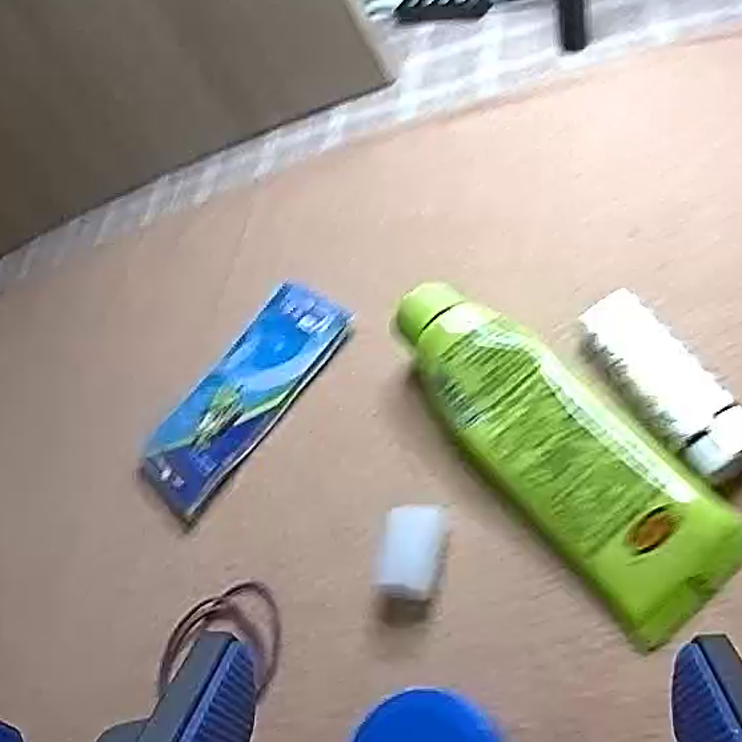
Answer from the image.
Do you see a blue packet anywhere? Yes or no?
yes
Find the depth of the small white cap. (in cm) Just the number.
26.7
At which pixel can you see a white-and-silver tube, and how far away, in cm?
x=673, y=385, 25.6 cm
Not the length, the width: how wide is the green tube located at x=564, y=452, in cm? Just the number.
4.8
